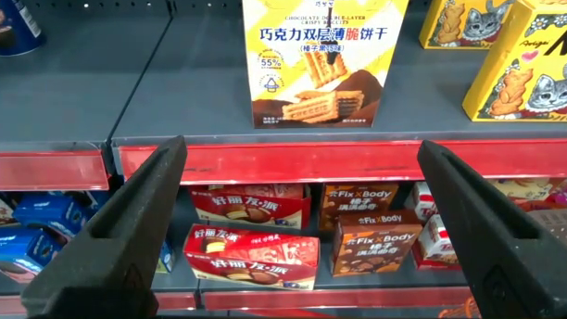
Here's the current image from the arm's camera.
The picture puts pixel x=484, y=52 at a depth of 39.6 cm.
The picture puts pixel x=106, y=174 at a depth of 29.5 cm.
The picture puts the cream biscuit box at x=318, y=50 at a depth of 23.2 cm.
